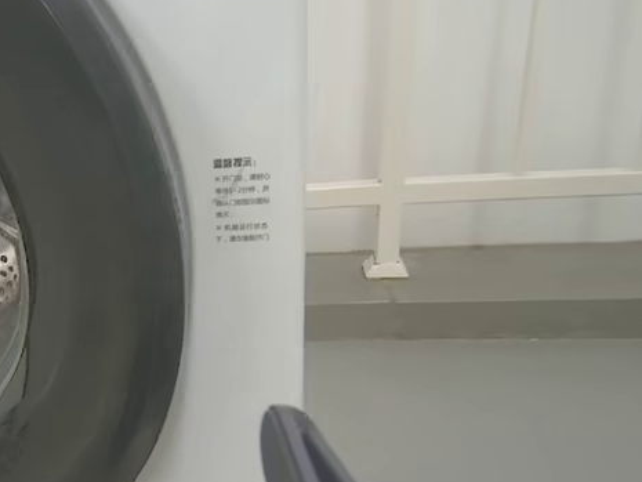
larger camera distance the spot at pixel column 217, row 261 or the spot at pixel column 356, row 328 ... The spot at pixel column 356, row 328
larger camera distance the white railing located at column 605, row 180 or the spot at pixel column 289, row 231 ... The white railing located at column 605, row 180
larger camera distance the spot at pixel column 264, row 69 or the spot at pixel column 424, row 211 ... The spot at pixel column 424, row 211
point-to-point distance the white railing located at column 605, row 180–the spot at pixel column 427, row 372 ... 43 cm
